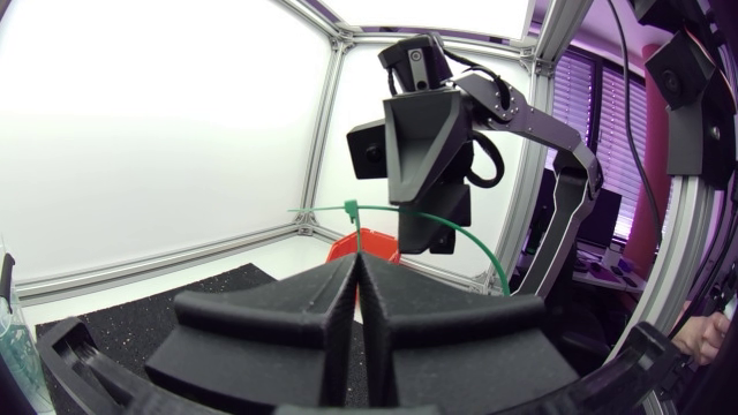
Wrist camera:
Check if pixel (354, 163) is closer to camera than pixel (172, 239). Answer yes or no.
Yes

Compared to pixel (505, 151), how much farther from the lens is pixel (382, 72)? I need it in m.
0.151m

Let me know how far beyond pixel (227, 281) pixel (278, 191) sits along the viewing direction. I need it in m.
0.346m

is pixel (279, 51) closer than 0.5m to the camera
Answer yes or no.
No

distance from pixel (172, 239) to pixel (227, 281)? I need it in m.
0.188m

how far between pixel (382, 72) and pixel (505, 151)
I need it in m.
0.496m

